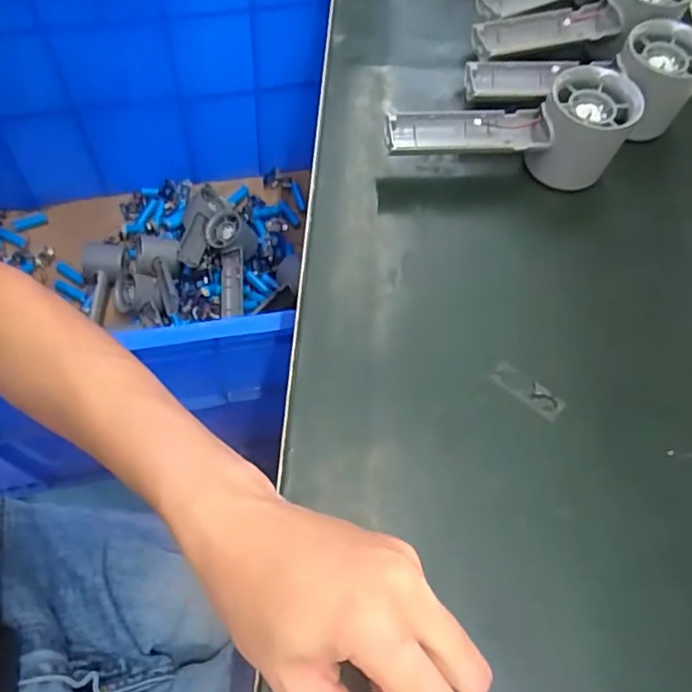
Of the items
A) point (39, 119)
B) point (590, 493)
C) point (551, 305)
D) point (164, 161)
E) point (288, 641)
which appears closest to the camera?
point (288, 641)

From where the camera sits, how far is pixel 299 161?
0.918m

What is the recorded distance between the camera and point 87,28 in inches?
26.34

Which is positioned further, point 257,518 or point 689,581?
point 689,581

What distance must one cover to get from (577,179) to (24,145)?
703mm

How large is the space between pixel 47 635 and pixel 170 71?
654 mm

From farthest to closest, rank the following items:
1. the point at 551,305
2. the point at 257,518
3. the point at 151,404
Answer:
the point at 551,305 > the point at 151,404 > the point at 257,518

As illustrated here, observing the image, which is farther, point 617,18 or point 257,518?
point 617,18

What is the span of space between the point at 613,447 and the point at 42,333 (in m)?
0.326

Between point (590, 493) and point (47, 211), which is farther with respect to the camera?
point (47, 211)

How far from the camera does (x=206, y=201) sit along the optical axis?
83.2 cm

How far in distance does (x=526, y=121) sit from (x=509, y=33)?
0.093m

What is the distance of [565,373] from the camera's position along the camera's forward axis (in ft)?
1.187

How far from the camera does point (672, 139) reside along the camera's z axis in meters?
0.468

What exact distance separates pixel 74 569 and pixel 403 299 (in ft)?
0.997

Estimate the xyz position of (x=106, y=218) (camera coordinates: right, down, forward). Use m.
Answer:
(-0.367, -0.195, 0.889)

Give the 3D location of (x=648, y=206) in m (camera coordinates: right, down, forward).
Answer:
(0.209, -0.096, 0.433)

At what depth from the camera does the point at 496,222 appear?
41.3cm

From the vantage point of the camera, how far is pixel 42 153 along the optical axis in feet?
2.607

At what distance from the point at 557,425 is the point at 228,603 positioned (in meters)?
0.218

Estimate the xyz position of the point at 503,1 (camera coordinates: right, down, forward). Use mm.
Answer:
(120, -264, 484)

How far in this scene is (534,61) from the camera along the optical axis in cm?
45.3

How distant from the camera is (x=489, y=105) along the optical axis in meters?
0.424
